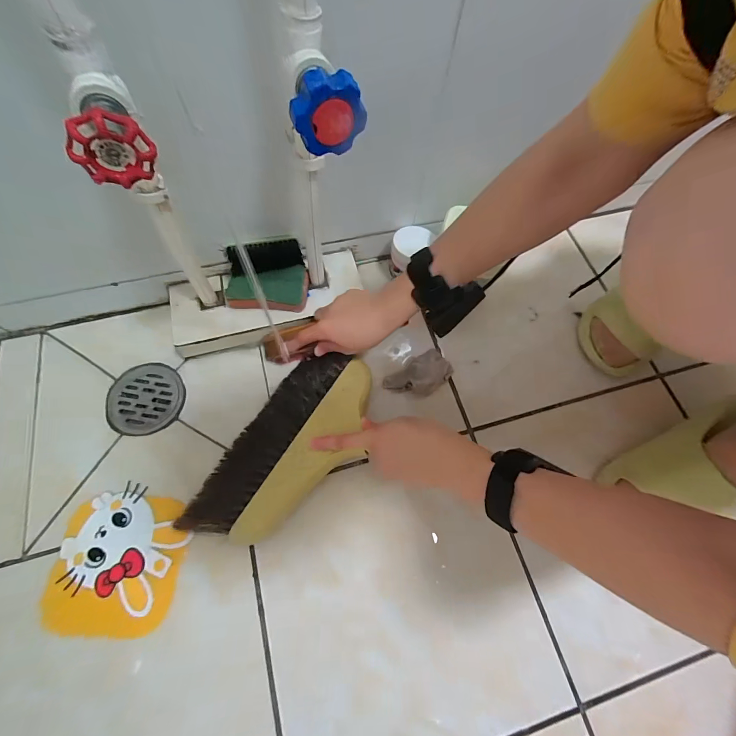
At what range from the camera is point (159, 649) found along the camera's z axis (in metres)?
0.385

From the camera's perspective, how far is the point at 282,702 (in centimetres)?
36.3

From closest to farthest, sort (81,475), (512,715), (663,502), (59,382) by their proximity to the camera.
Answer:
(663,502), (512,715), (81,475), (59,382)

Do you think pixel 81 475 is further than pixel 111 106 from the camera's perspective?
Yes

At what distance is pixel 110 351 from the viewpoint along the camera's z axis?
0.514 meters

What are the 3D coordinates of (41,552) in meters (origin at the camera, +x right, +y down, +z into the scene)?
(-0.377, 0.213, 0.410)

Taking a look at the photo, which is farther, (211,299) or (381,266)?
(381,266)

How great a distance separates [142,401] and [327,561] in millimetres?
329

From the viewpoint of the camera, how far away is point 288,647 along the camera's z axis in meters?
0.378

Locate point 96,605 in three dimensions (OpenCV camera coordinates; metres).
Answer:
(-0.297, 0.260, 0.389)

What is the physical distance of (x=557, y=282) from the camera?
599mm

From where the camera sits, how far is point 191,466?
0.456 meters

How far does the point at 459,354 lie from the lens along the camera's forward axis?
1.741 ft

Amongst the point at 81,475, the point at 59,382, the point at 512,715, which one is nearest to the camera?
the point at 512,715

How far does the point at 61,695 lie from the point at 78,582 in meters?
0.098

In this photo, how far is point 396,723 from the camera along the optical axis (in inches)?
14.27

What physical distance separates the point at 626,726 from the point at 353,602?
0.311 meters

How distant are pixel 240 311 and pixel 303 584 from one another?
1.153ft

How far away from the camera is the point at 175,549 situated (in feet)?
1.354

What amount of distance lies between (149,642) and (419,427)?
14.75 inches

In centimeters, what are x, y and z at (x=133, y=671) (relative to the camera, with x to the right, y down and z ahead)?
(-24.7, 32.0, 37.4)

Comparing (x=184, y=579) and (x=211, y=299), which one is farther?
(x=211, y=299)

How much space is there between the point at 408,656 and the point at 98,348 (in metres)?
0.565
